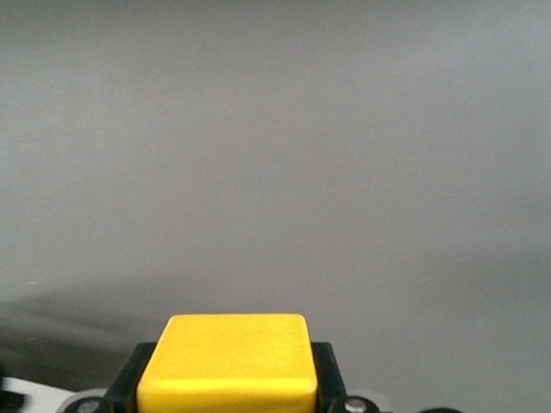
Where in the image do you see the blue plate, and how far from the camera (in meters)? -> Blue plate not found
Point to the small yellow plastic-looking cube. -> (225, 392)
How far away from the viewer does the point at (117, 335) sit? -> Approximately 0.514 m
